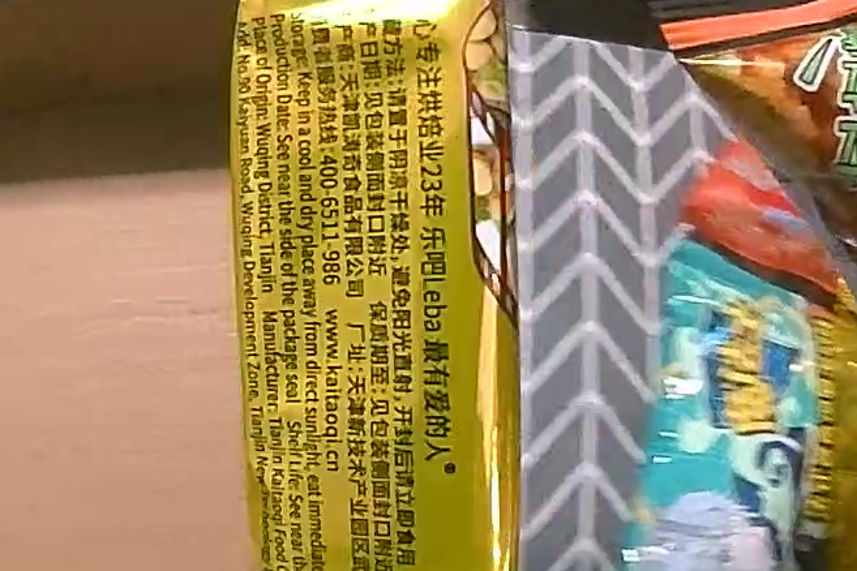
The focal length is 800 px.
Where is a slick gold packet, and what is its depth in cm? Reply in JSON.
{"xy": [373, 226], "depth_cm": 7.5}
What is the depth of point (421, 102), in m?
0.072
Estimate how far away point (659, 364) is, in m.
0.308
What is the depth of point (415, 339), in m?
0.077
